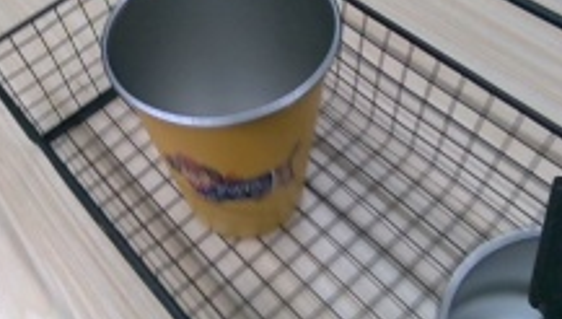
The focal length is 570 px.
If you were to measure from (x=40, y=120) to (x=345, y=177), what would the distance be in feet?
0.592

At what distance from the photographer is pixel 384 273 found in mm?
267

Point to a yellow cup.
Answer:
[224,89]

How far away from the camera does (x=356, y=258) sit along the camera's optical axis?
271mm

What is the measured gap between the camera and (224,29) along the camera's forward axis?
0.793ft

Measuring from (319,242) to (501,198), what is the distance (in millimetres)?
90

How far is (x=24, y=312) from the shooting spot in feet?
0.849

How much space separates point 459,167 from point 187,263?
0.144 m

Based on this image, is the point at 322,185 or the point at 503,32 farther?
the point at 503,32

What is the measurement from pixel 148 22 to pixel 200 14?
2.4cm

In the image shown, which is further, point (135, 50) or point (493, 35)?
point (493, 35)

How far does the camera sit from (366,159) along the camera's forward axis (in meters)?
0.301

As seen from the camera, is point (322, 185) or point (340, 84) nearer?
point (322, 185)

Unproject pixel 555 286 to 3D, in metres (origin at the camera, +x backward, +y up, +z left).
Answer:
(-0.093, -0.019, -0.041)

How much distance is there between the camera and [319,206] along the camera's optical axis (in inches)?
11.30

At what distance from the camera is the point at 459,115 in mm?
314

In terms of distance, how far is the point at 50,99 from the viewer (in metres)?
0.329

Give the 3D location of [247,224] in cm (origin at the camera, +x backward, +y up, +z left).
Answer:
(-25.8, -2.9, 1.6)
